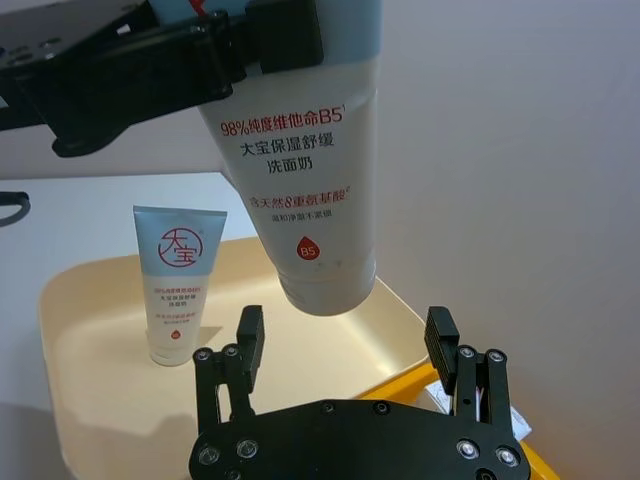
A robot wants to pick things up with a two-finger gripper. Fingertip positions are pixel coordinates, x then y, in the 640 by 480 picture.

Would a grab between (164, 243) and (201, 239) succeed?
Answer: No

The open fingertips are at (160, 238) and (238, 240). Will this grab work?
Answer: No

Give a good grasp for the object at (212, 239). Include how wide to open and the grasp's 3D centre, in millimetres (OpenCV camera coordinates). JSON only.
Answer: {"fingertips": [[130, 246], [230, 236]], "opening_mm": 86, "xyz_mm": [-122, 1, 346]}

